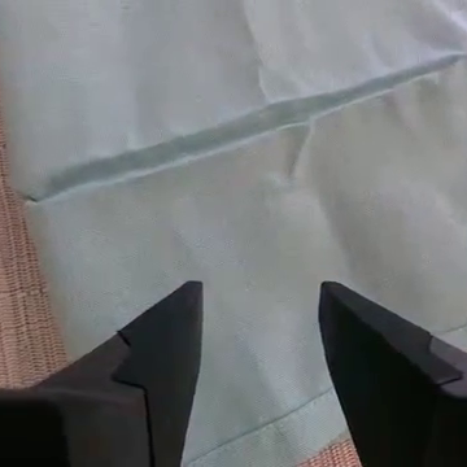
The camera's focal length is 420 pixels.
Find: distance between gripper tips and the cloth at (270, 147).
0.075 m
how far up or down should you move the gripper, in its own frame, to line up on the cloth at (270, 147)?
up: 0.031 m
